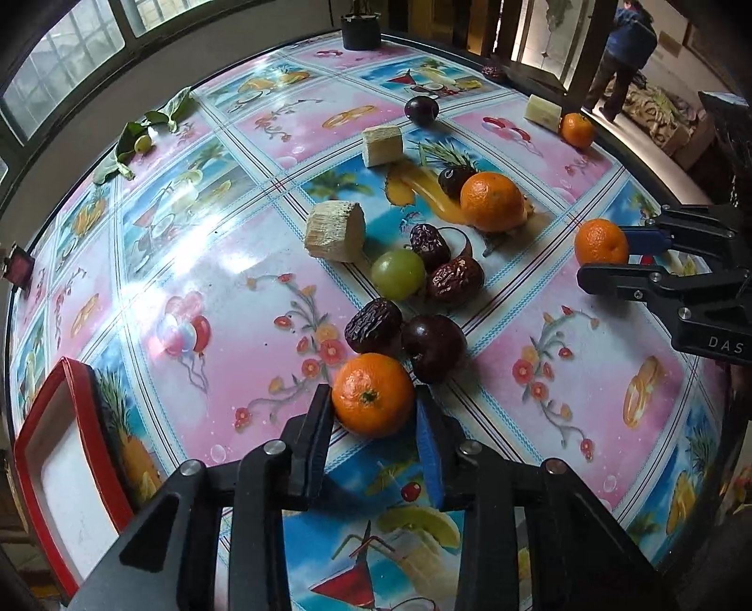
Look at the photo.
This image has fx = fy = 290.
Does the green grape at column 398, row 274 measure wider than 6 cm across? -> nope
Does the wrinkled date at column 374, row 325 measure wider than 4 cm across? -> nope
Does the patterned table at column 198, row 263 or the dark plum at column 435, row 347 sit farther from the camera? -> the patterned table
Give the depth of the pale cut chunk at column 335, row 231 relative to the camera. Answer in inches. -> 5.2 in
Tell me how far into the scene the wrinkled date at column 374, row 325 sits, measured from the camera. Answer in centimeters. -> 12.7 cm
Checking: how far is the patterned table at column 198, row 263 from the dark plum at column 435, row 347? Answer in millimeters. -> 153 mm
